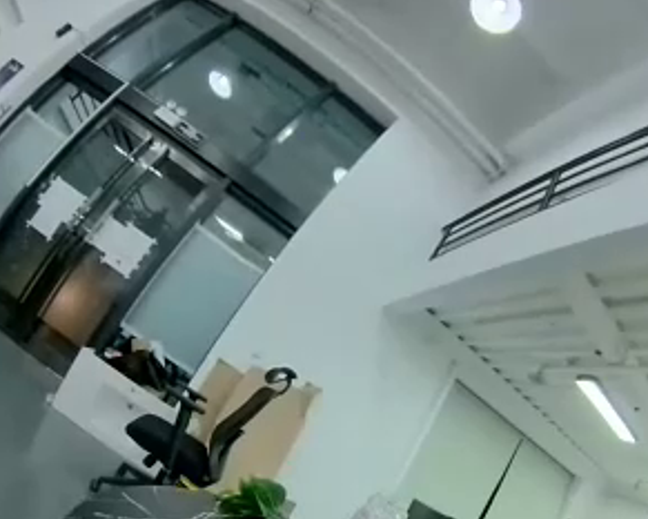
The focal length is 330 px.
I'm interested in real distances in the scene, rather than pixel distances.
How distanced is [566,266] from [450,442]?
282.1cm

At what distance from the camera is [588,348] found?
225.0 cm

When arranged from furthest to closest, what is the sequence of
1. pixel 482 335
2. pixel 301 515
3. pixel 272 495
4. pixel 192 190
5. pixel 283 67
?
pixel 283 67 > pixel 192 190 > pixel 482 335 > pixel 301 515 > pixel 272 495

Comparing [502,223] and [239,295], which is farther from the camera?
[239,295]

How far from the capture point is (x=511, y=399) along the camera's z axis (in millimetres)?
3679

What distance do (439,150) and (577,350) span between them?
10.002ft

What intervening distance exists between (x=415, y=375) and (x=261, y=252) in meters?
2.13

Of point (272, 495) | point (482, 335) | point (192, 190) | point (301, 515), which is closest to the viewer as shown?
point (272, 495)

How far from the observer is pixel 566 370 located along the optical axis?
241.1 centimetres

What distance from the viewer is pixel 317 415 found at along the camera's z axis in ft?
9.89

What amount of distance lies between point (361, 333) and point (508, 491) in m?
3.22

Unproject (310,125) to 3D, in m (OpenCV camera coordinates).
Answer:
(-0.189, -1.639, 4.313)

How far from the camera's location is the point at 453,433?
3464 mm

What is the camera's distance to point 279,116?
4.22 m

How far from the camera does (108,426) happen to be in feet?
7.17

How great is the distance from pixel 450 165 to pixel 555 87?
5.166 ft

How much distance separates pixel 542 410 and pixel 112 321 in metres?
5.28

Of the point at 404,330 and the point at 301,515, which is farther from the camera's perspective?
the point at 404,330

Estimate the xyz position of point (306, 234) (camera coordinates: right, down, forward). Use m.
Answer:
(-0.182, -0.251, 3.588)

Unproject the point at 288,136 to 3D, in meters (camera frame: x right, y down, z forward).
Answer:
(-0.435, -1.449, 4.182)

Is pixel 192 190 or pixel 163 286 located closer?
pixel 163 286

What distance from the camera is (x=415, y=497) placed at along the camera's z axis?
10.147ft

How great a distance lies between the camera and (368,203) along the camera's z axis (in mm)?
3870
